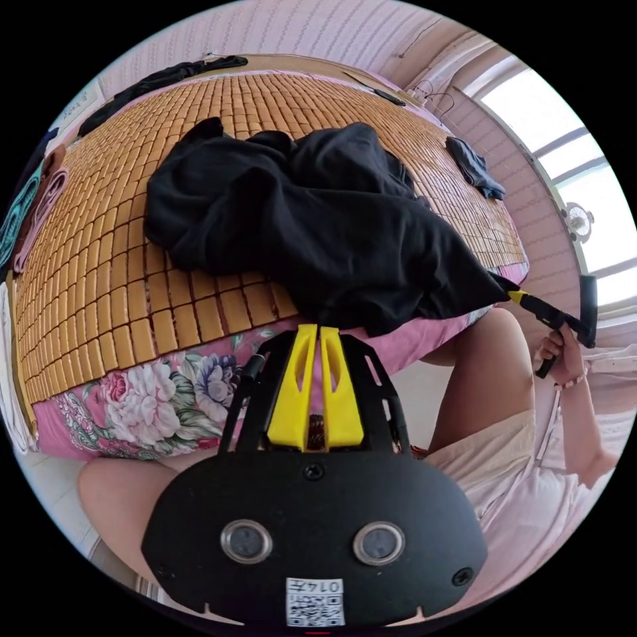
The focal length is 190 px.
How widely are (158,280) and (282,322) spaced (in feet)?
0.440

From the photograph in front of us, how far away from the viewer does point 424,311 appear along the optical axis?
219mm

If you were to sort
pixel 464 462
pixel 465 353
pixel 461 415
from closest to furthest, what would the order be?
pixel 464 462 → pixel 461 415 → pixel 465 353

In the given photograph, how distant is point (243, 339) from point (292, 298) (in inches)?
2.43

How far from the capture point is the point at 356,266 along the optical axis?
0.497 ft

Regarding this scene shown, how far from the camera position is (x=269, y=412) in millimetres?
68

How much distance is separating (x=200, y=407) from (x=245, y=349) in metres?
0.072

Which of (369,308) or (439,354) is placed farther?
(439,354)

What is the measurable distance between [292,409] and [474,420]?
0.339 metres

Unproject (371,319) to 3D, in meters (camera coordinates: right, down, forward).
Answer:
(0.051, -0.007, 0.182)

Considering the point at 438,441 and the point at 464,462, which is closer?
the point at 464,462

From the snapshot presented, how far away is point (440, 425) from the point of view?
28.4 cm

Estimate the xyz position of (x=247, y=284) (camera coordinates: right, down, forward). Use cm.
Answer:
(-7.0, -4.0, 16.9)

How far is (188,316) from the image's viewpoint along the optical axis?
14.7 cm

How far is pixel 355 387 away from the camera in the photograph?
8.1cm

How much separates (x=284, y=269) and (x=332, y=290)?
4.4 cm

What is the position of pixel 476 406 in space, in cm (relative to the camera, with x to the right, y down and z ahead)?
(27.5, 14.1, 23.9)

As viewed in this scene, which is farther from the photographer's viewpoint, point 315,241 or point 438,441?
point 438,441

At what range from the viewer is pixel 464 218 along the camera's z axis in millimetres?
327

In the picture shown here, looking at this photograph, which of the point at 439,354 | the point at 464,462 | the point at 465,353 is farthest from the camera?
the point at 439,354

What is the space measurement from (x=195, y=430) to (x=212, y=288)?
0.462 ft

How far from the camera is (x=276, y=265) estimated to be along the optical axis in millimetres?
151

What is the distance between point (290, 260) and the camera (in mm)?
143
